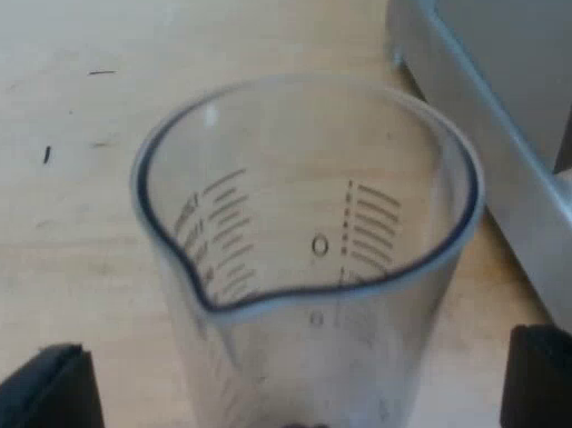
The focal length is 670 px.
<question>camera to the surface at (489, 271) distance pls
(A) 4.7 cm (B) 14.1 cm (C) 8.2 cm (D) 24.4 cm</question>
<answer>(D)</answer>
<question>The surface at (515, 360) is how far from the surface at (319, 59)?
(A) 53.4 cm (B) 27.1 cm</question>
<answer>(B)</answer>
<question>Compute the norm of the vector from the surface at (503, 110) to the surface at (460, 406).
(A) 27.5 cm (B) 10.0 cm (C) 16.5 cm</question>
<answer>(B)</answer>
<question>Check whether the distance from the camera to the surface at (503, 110) exceeds 50 cm.
(A) Yes (B) No</question>
<answer>(B)</answer>
